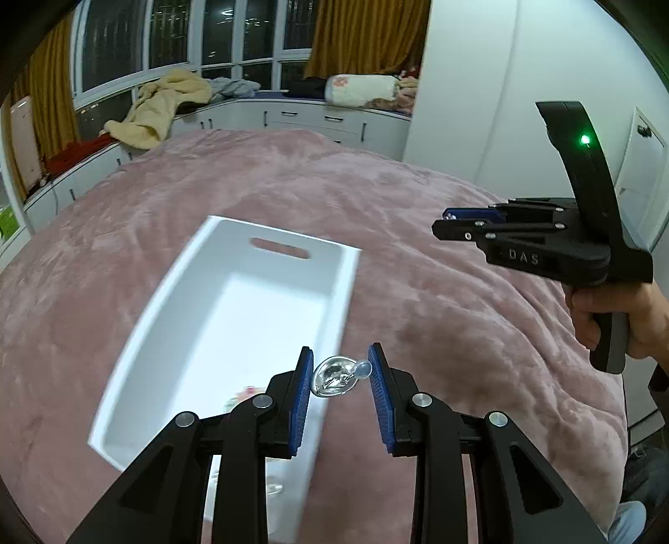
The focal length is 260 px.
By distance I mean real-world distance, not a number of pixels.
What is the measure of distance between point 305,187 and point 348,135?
49.15 inches

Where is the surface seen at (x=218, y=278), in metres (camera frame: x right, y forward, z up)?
(-0.157, 0.316, 0.012)

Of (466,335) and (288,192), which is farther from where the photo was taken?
(288,192)

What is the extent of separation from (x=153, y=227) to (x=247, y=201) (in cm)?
19.2

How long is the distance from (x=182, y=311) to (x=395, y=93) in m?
1.610

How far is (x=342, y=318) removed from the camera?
0.225 meters

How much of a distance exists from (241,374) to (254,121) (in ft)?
6.648

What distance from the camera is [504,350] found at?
308 mm

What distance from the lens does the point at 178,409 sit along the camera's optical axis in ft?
0.742

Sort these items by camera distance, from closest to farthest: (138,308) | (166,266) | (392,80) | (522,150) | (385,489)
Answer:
1. (385,489)
2. (138,308)
3. (166,266)
4. (522,150)
5. (392,80)

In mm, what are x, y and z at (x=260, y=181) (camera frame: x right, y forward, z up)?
(-173, 527, 239)

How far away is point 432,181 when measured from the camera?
63.8cm

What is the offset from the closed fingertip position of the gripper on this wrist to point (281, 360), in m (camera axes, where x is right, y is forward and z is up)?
(-0.065, 0.158, -0.050)

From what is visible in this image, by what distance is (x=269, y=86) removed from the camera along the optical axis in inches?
75.42

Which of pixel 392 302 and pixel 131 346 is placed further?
pixel 392 302

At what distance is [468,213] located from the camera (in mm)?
193

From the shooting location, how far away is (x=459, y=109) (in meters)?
0.859

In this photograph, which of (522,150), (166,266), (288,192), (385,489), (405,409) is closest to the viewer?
(405,409)

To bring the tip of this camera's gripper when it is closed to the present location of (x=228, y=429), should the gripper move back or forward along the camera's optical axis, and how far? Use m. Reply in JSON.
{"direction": "back", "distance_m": 0.070}

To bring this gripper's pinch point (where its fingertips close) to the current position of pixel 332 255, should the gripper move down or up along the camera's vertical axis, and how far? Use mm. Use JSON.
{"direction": "up", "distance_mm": 72}

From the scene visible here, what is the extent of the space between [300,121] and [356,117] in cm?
42.8

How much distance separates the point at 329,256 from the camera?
0.965 feet

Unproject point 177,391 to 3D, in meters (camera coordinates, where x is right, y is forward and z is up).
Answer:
(-0.185, 0.238, -0.120)

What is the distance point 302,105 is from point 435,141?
99.7 cm

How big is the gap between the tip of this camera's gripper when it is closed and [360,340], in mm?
191

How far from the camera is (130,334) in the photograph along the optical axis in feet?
0.848
